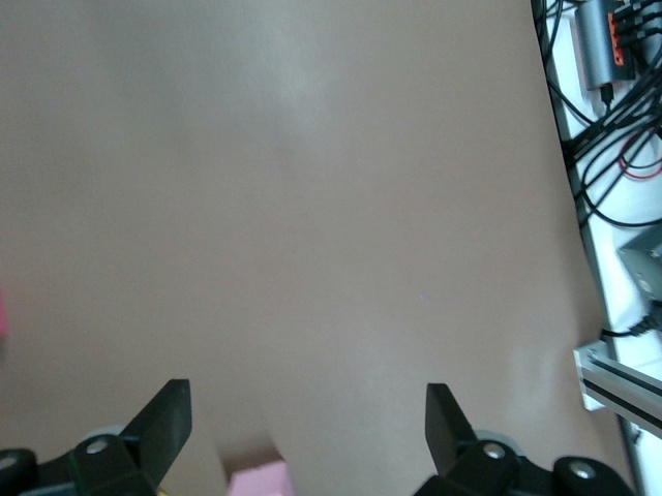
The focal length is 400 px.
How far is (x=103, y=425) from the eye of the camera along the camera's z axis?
0.456 metres

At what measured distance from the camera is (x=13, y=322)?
44.0 cm

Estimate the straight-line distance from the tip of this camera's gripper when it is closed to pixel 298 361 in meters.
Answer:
0.314

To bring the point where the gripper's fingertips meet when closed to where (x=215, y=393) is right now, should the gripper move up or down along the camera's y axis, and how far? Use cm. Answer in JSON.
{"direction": "down", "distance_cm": 10.2}

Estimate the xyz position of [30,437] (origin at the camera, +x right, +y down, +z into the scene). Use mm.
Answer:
(-343, 209, 450)

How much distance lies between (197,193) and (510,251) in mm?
373

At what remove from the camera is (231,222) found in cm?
45.3

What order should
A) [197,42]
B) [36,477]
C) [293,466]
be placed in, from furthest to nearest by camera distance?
[293,466] > [197,42] > [36,477]

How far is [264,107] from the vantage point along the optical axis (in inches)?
17.63

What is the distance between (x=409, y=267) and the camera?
0.473 m

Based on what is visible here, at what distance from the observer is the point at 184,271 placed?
1.484 ft

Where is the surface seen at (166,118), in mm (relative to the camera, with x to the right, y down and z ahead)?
(-186, -148, 440)

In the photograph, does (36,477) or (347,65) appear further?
(347,65)

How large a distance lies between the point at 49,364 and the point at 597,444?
671 millimetres

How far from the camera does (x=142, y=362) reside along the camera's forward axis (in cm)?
45.5

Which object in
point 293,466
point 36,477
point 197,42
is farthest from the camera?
point 293,466

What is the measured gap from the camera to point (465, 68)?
0.463 metres

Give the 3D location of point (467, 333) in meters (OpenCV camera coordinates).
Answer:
(0.161, 0.098, 0.484)

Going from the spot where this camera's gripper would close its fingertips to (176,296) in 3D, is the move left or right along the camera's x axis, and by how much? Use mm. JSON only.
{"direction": "left", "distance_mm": 169}

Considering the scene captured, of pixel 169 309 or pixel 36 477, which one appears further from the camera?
pixel 169 309

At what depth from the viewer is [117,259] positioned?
445 mm

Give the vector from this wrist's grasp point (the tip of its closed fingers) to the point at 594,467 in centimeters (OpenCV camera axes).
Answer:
(7.3, -1.1, -6.9)

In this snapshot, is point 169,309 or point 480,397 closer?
point 169,309

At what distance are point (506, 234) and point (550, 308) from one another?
11.0 centimetres

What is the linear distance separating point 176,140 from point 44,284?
217 millimetres

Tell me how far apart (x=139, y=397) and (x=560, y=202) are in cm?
54.8

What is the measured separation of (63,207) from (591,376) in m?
0.642
